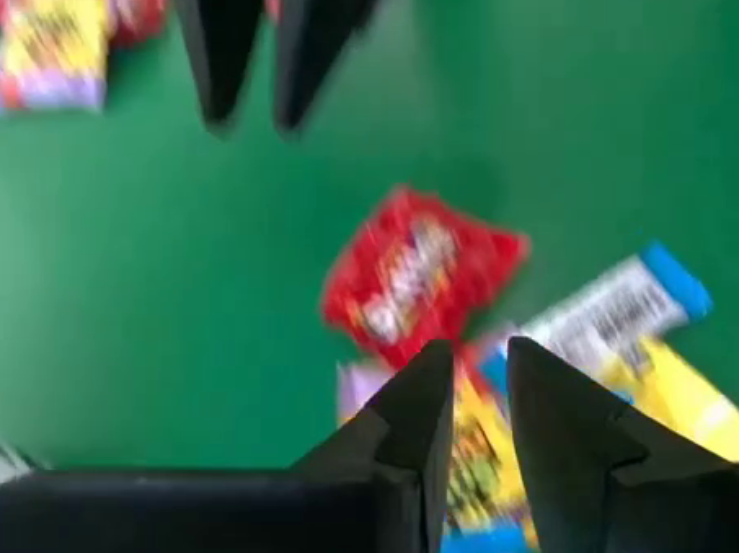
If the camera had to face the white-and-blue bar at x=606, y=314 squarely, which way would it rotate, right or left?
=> Right.
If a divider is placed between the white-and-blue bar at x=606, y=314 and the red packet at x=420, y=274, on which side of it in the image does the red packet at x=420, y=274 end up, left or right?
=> Left.
